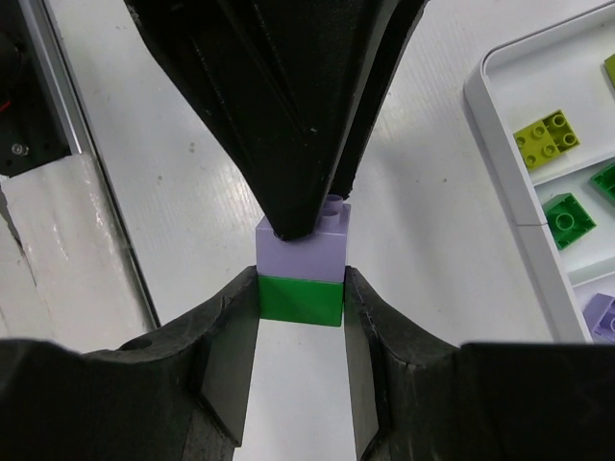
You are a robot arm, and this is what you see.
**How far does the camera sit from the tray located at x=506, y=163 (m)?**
0.288 m

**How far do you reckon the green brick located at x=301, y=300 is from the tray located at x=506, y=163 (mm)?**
226 mm

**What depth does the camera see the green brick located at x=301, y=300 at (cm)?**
14.0 cm

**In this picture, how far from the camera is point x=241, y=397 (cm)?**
11.2 cm

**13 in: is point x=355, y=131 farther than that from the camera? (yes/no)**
no

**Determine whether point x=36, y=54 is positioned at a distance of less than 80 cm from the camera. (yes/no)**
yes

